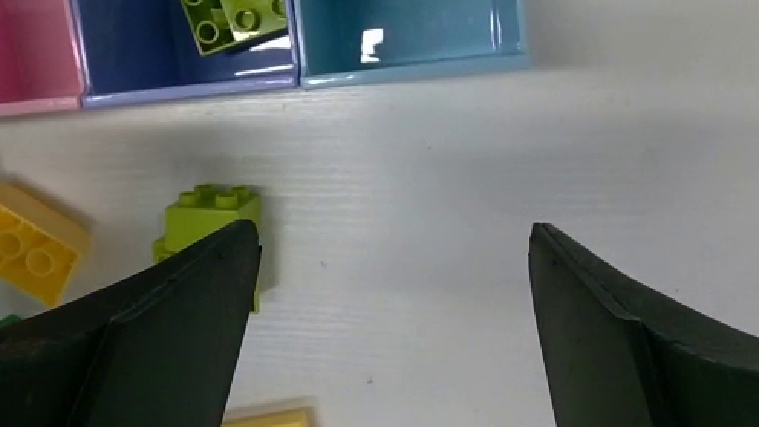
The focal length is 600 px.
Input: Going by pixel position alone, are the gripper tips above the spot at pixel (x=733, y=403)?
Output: Yes.
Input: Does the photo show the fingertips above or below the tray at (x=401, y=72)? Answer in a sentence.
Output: In the photo, the fingertips are below the tray at (x=401, y=72).
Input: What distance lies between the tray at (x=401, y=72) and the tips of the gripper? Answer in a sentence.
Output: The tray at (x=401, y=72) lies roughly 6 cm from the fingertips.
